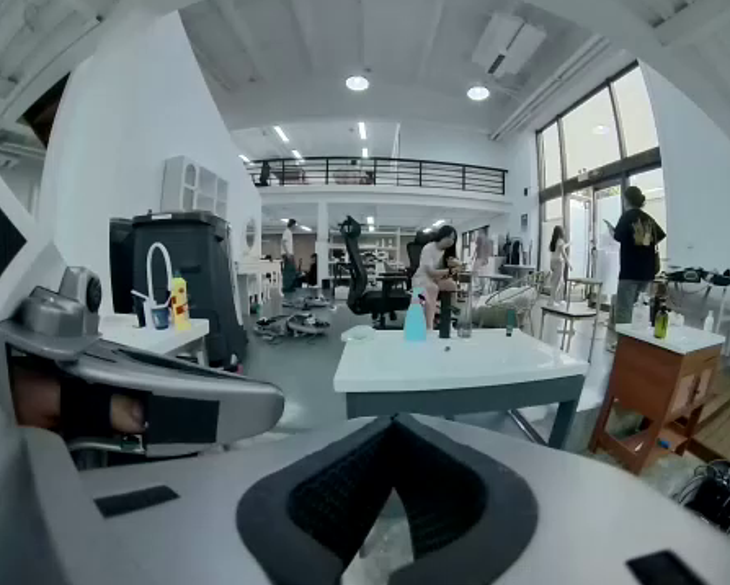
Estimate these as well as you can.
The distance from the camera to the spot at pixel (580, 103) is 302.8 centimeters.
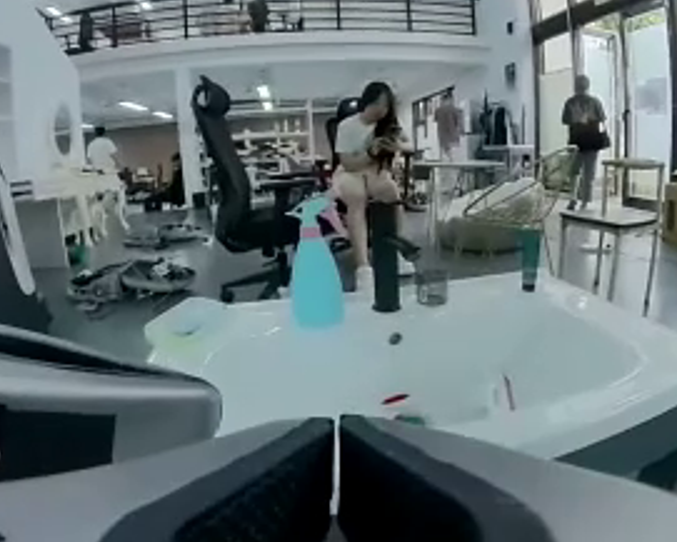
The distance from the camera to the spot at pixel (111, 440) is 9.5 centimeters.
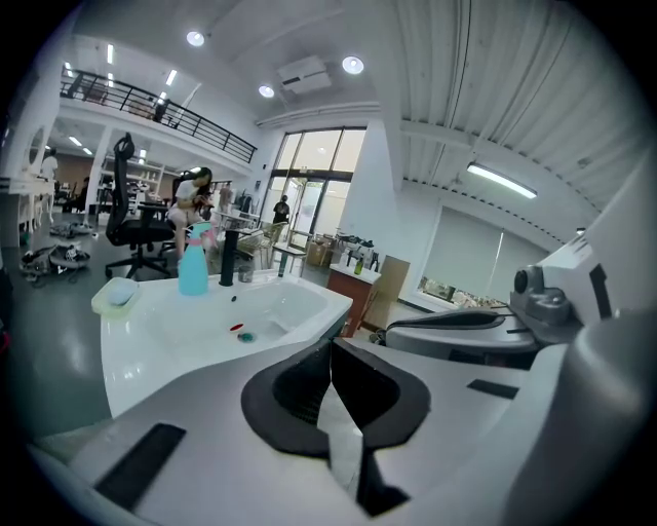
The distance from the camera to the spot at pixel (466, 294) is 305.5 centimeters.
